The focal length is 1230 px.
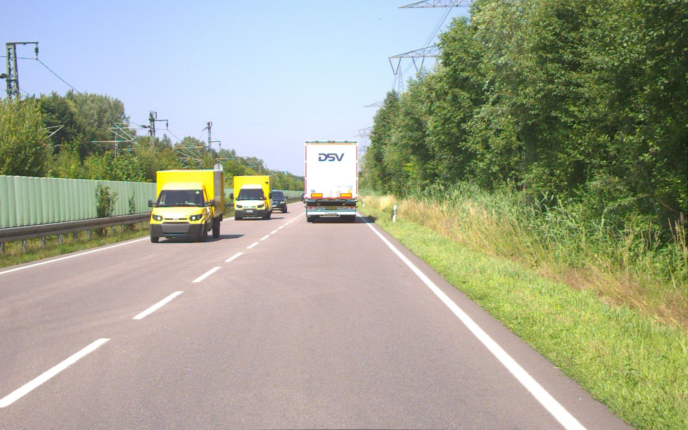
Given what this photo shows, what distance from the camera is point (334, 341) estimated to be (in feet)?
41.2

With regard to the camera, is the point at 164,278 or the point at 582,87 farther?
the point at 582,87

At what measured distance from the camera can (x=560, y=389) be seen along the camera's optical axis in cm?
949

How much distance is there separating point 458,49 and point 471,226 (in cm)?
1349

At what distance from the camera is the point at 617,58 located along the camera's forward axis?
24057 millimetres

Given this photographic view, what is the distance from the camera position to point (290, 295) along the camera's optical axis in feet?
58.9

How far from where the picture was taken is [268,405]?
879cm

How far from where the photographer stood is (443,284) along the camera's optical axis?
1976 cm

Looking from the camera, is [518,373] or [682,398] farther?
[518,373]

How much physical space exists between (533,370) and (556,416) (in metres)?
2.17

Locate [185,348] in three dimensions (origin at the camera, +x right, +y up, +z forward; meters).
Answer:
(-1.52, -1.33, 11.95)

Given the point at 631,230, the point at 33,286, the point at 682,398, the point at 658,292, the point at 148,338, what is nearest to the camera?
the point at 682,398

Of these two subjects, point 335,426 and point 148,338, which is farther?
point 148,338

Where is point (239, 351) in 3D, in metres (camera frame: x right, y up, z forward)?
(-0.97, -1.32, 11.59)

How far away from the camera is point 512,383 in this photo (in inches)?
386

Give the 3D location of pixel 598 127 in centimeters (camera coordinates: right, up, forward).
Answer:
(627, 201, 3000)

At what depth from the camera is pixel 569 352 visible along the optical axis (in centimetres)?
1116

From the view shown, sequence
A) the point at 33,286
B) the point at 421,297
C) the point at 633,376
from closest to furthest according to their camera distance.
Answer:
1. the point at 633,376
2. the point at 421,297
3. the point at 33,286

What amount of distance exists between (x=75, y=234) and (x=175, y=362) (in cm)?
2477

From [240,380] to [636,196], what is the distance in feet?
56.8

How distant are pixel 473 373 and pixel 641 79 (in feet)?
53.5

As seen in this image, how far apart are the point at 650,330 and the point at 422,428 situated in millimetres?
5568

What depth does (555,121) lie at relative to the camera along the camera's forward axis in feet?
111
